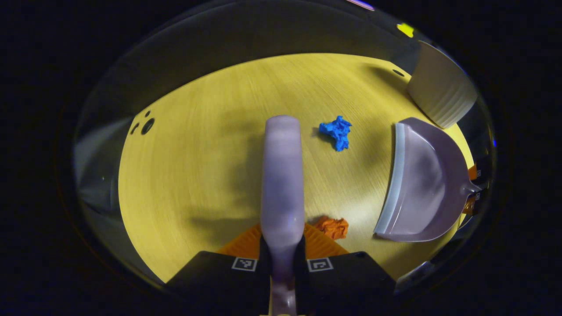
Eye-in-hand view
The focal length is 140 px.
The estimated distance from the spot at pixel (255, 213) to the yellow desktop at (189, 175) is 10.6 cm.
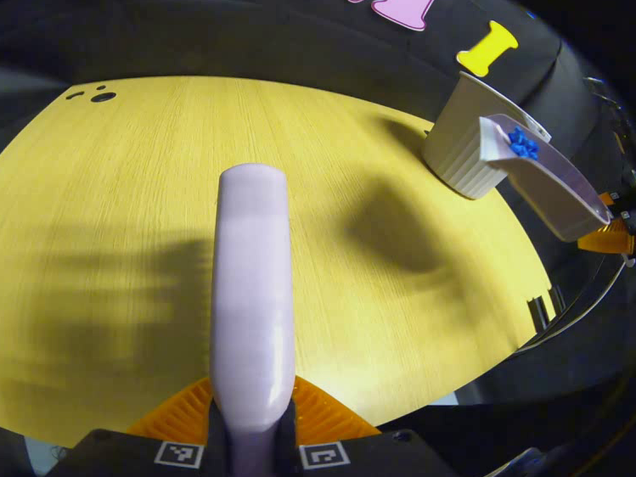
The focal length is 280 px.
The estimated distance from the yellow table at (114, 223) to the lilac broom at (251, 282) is 17.4 cm.
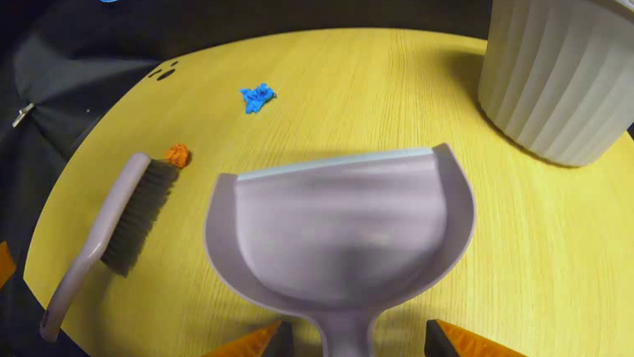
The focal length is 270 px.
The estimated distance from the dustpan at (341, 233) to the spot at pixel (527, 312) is 16.7 cm.
